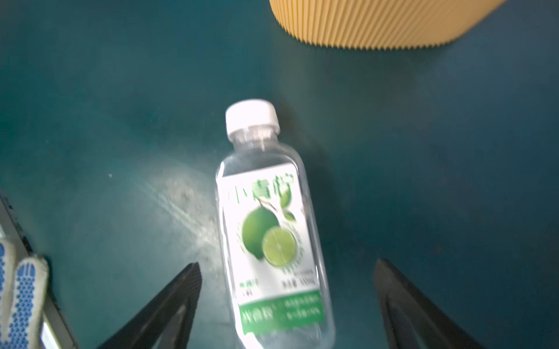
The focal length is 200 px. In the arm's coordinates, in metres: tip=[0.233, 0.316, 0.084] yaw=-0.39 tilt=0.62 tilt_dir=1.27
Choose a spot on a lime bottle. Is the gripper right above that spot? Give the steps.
Lime bottle: pixel (270, 242)
Going straight down, the gripper lands at: (281, 257)
Gap right in the image ≈ -0.006 m
Gap up in the image ≈ 0.007 m
Image right, in the arm's axes = (cos(yaw), sin(yaw)) = (cos(-0.39), sin(-0.39)) = (0.925, -0.380)
Image up, in the arm's axes = (-sin(yaw), cos(yaw)) = (0.380, 0.925)
Move = gap right × image right + gap up × image up = -0.006 × (0.925, -0.380) + 0.007 × (0.380, 0.925) = (-0.003, 0.009) m
New position = tip + move = (0.233, 0.316) + (-0.003, 0.009) = (0.230, 0.325) m
Length of the move = √((-0.003)² + 0.009²) = 0.009 m
Lined up (within 0.02 m)? 0.009 < 0.02, so yes
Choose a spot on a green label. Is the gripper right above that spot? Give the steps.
Green label: pixel (295, 310)
Going straight down, the gripper lands at: (281, 257)
Gap right in the image ≈ 0.008 m
Gap up in the image ≈ -0.027 m
Image right, in the arm's axes = (cos(yaw), sin(yaw)) = (cos(-0.39), sin(-0.39)) = (0.925, -0.380)
Image up, in the arm's axes = (-sin(yaw), cos(yaw)) = (0.380, 0.925)
Move = gap right × image right + gap up × image up = 0.008 × (0.925, -0.380) + (-0.027) × (0.380, 0.925) = (-0.003, -0.028) m
New position = tip + move = (0.233, 0.316) + (-0.003, -0.028) = (0.230, 0.288) m
Length of the move = √((-0.003)² + (-0.028)²) = 0.028 m
Lined up (within 0.02 m)? 0.028 ≥ 0.02, so no
